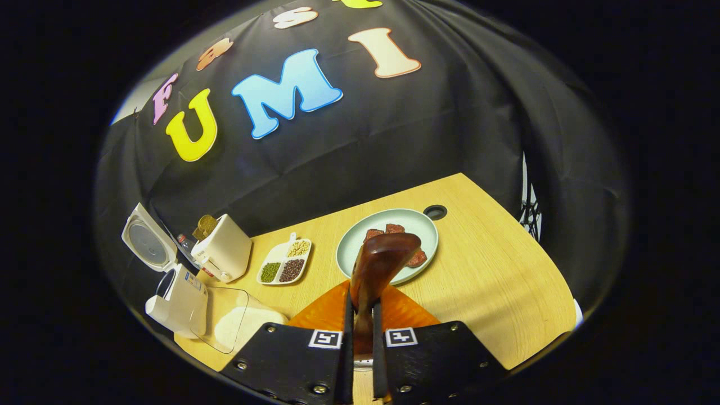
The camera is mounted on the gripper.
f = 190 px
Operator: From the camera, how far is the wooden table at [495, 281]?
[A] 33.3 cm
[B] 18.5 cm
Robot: B
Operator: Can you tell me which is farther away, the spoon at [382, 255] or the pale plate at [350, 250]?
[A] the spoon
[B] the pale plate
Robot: B
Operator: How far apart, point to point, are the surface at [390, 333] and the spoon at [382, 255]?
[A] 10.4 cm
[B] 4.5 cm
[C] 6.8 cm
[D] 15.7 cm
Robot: B
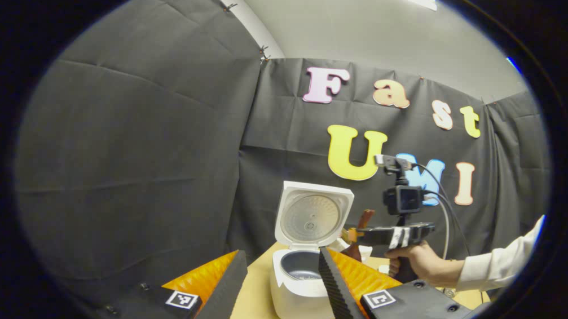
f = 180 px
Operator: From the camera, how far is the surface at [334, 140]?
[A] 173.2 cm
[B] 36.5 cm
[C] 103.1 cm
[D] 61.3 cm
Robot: C
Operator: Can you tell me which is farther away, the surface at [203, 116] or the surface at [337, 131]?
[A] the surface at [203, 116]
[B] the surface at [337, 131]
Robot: B
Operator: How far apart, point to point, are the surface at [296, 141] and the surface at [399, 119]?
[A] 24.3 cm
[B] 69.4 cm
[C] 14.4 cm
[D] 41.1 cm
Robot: B
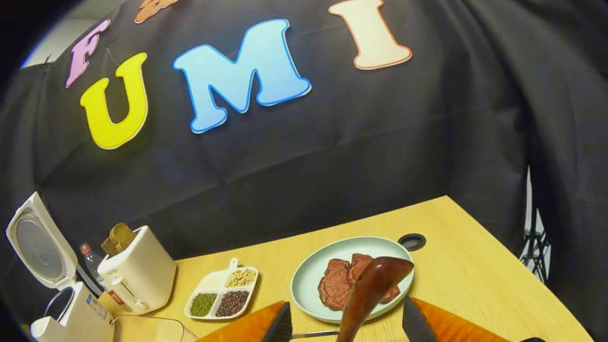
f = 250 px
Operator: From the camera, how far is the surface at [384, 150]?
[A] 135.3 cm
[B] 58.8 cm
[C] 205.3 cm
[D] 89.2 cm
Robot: B
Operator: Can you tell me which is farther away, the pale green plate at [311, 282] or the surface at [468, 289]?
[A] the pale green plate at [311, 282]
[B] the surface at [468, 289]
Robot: A
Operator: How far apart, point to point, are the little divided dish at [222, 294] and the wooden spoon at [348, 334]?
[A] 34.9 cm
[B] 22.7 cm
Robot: A
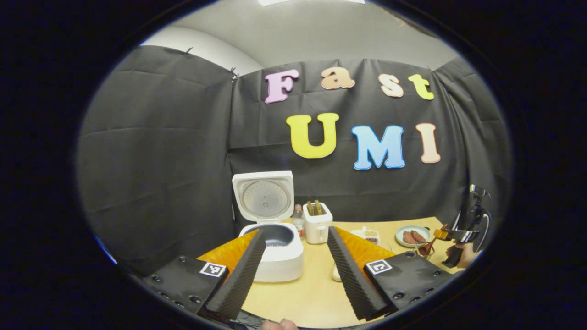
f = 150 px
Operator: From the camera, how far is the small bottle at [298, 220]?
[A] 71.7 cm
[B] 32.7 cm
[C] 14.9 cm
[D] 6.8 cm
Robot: A
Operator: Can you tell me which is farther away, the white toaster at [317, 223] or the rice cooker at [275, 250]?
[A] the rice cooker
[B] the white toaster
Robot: B
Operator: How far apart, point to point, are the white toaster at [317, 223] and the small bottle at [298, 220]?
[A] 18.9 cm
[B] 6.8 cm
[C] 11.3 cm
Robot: C
